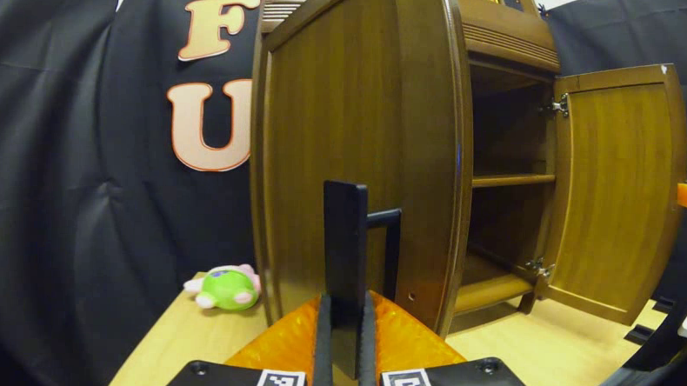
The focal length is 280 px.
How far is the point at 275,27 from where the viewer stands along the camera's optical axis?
11.10 inches

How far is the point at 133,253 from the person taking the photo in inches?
28.31

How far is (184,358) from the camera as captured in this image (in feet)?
1.258

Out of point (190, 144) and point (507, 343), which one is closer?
point (507, 343)

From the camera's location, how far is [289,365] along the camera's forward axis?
76 mm

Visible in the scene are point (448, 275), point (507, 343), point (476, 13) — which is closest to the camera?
point (448, 275)

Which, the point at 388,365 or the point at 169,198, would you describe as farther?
the point at 169,198

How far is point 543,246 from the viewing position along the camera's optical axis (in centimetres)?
46.4

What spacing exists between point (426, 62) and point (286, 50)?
0.205 metres

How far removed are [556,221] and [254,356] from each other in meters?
0.579

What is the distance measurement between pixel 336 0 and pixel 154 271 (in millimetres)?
1022

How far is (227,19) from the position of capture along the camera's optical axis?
694 mm

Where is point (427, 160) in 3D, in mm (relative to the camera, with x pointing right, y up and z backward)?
(40, 17, -128)

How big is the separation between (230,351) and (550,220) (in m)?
0.713

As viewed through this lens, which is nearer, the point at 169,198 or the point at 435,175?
the point at 435,175

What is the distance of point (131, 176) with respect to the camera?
2.301 feet

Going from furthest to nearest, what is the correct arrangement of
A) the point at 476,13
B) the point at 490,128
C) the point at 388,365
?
the point at 490,128 → the point at 476,13 → the point at 388,365

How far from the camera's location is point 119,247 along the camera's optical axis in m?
0.670

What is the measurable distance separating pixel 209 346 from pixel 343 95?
1.923 feet

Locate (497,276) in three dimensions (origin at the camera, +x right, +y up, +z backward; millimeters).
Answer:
(333, -212, -516)

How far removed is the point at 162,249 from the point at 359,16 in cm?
98.0

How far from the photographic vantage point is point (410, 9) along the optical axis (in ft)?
0.383

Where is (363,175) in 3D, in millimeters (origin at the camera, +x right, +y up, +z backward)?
(13, 13, -176)
